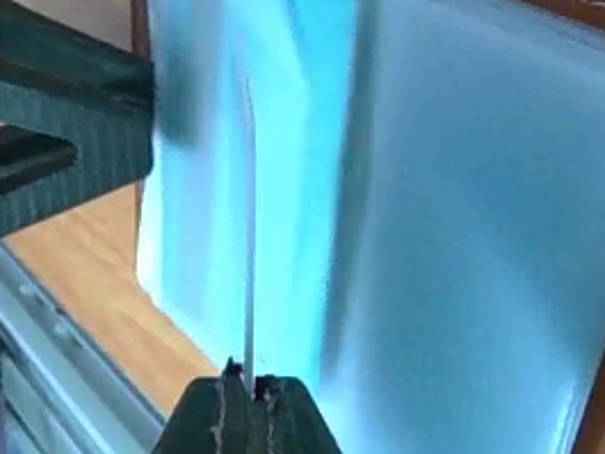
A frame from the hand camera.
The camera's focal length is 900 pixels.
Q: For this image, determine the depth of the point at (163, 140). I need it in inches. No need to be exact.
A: About 8 inches.
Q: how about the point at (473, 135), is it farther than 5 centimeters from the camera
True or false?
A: True.
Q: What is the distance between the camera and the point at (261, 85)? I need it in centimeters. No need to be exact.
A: About 17 centimeters.
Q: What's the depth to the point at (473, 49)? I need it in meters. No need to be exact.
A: About 0.13 meters.
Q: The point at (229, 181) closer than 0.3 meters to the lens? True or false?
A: True.
